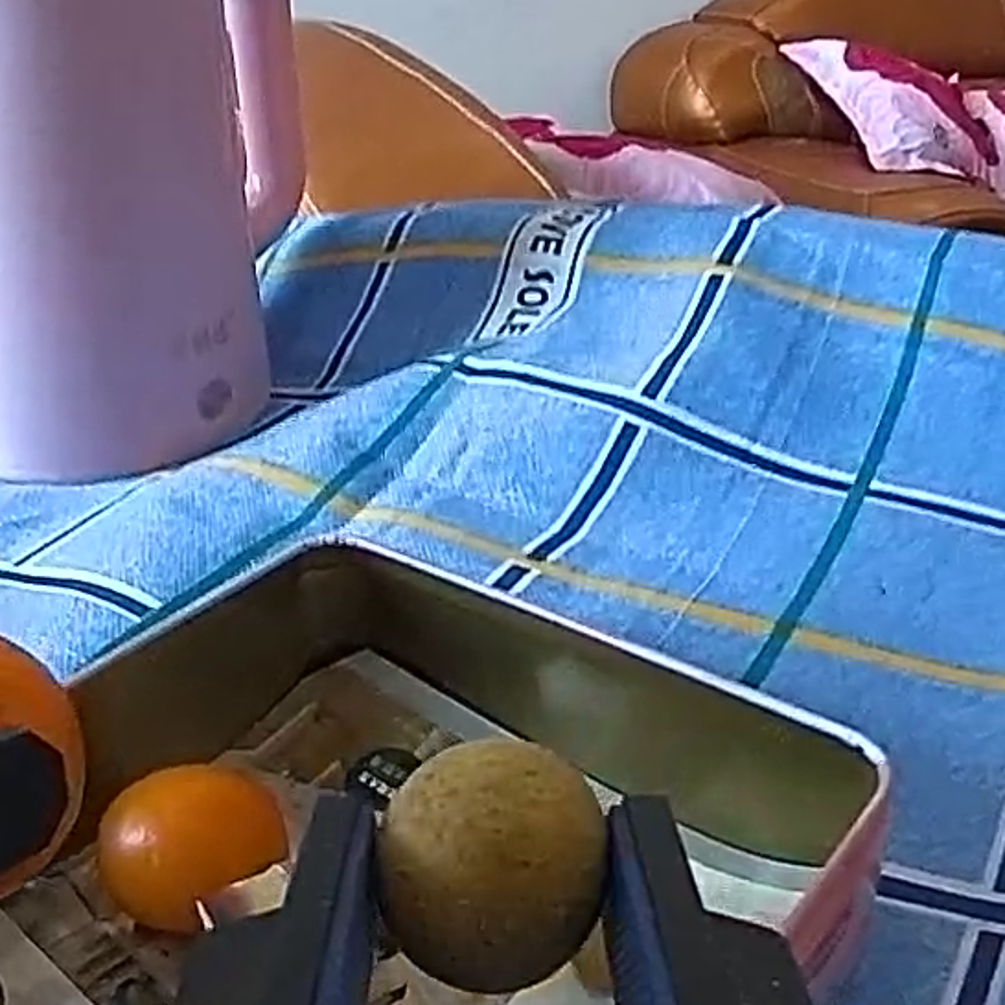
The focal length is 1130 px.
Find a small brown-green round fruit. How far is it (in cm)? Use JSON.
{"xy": [490, 860], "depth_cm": 10.8}
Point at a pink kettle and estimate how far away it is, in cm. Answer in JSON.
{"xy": [92, 46], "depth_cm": 34.0}
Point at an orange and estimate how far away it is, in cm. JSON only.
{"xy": [184, 834], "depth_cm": 20.5}
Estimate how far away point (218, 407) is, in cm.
42.2
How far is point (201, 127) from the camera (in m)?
0.385
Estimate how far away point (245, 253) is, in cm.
42.4
